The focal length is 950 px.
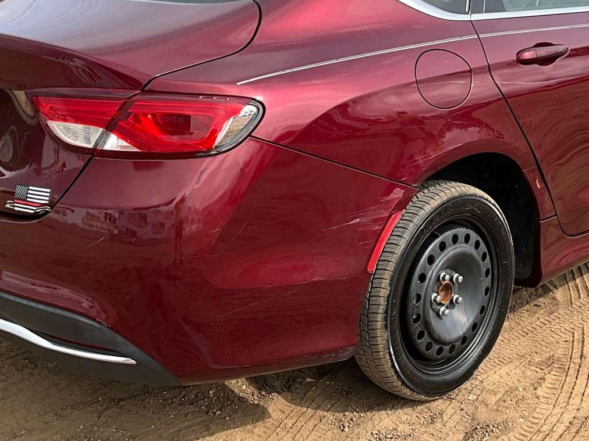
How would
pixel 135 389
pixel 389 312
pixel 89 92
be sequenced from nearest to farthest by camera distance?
pixel 89 92 → pixel 389 312 → pixel 135 389

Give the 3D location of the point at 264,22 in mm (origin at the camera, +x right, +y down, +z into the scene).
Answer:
(-83, -554, 2656)

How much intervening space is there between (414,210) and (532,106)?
625 mm

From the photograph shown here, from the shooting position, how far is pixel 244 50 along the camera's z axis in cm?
257

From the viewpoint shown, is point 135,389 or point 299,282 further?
point 135,389

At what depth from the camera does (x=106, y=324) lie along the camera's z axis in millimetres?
2563

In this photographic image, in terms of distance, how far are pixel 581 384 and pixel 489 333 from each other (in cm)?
38

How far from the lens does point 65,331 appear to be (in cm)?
261

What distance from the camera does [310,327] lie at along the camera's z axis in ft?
9.05

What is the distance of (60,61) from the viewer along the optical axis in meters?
2.52

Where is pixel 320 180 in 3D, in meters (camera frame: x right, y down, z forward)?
(0.07, -0.11, 2.61)

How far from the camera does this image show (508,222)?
345 cm

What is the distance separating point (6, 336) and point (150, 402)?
72cm

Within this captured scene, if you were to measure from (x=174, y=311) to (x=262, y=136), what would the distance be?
0.51 meters

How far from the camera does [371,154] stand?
2710 mm

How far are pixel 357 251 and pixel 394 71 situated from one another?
0.54 meters

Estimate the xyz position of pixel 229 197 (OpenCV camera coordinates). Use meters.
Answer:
(-0.16, -0.06, 2.46)

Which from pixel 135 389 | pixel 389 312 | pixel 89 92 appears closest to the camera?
pixel 89 92

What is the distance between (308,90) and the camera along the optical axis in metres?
2.58

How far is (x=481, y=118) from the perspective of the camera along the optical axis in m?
2.99

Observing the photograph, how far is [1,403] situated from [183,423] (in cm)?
64

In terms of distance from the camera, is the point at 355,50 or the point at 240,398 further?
the point at 240,398
